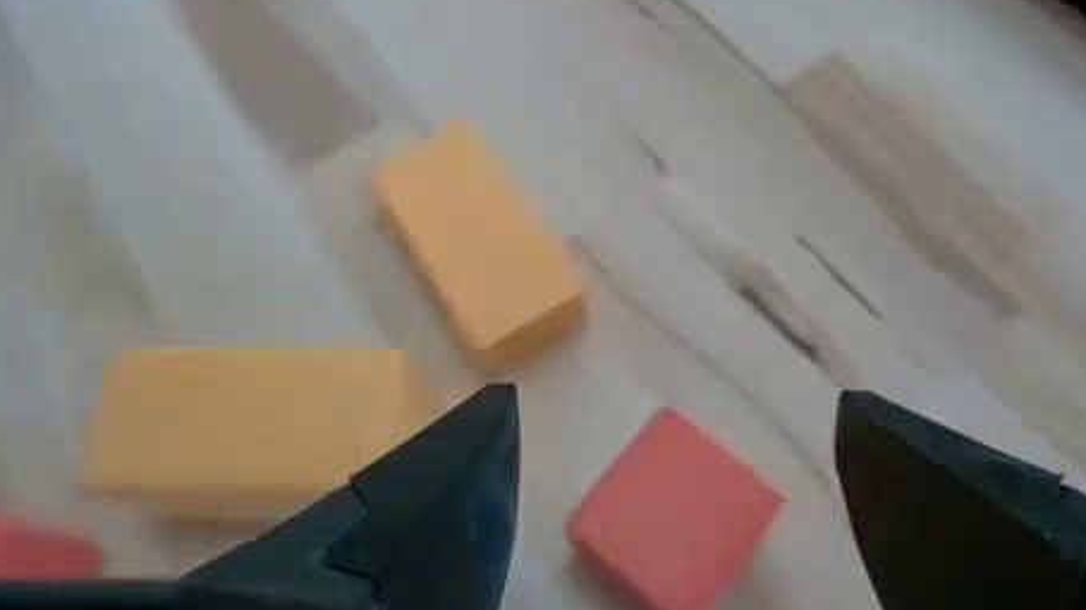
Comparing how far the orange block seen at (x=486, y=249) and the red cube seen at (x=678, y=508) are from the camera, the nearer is the red cube.
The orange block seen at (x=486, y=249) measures 31 millimeters across.
